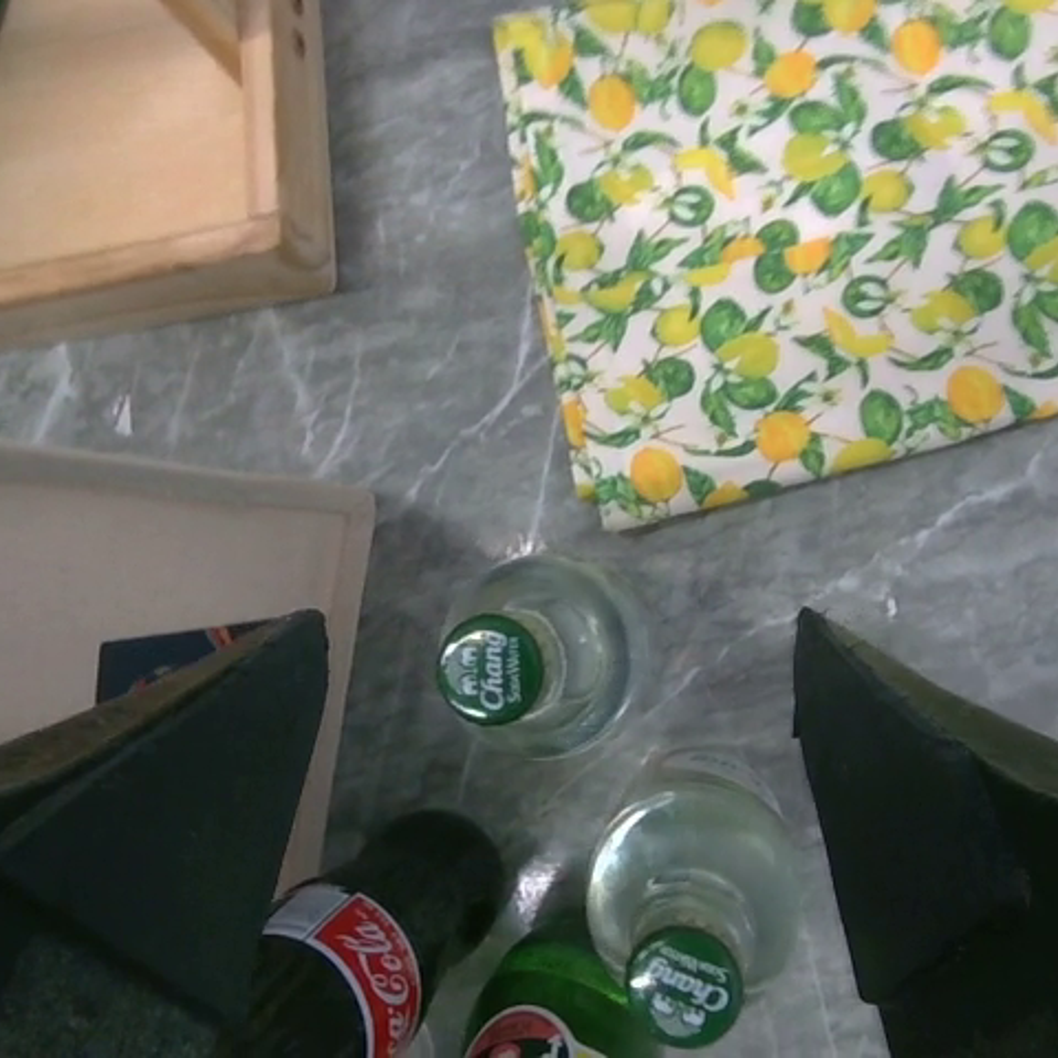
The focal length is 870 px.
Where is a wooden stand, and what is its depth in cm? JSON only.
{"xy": [120, 175], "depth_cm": 42.6}
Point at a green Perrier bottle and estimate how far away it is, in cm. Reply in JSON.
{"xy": [552, 1003], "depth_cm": 27.5}
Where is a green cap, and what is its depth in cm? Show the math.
Position in the image: (684, 975)
Edge pixels: (644, 1020), (728, 953)
Size in pixels = sqrt((728 - 644)^2 + (1020 - 953)^2) = 107 px
Actual size: about 2.5 cm
Distance = focal length * actual size / size in pixels = 870 * 2.5 / 107 = 20.3 cm
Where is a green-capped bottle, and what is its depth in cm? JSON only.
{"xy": [547, 640], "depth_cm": 21.9}
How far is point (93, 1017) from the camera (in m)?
0.082
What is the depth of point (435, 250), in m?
0.404
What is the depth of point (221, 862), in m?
0.107
